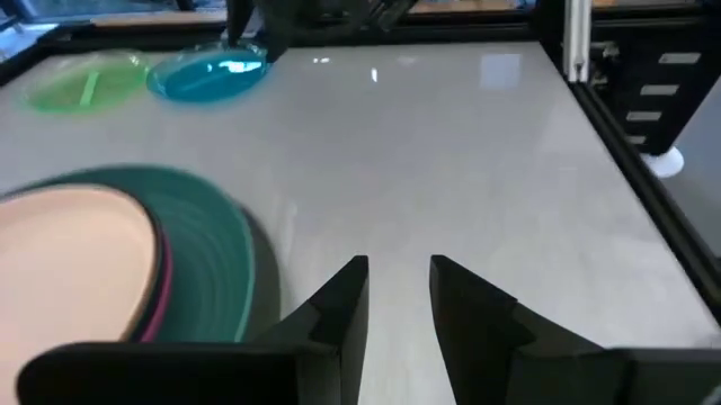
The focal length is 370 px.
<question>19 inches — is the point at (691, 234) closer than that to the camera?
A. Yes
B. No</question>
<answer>A</answer>
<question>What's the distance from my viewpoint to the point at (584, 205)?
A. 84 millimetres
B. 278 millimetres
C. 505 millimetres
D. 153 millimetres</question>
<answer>B</answer>
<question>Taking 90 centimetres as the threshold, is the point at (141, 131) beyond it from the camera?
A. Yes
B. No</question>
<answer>B</answer>
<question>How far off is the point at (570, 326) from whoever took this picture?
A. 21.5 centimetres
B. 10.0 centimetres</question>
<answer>A</answer>
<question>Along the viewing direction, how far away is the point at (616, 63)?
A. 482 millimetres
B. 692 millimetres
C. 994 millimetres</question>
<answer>A</answer>
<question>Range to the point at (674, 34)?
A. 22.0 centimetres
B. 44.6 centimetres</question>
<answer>B</answer>
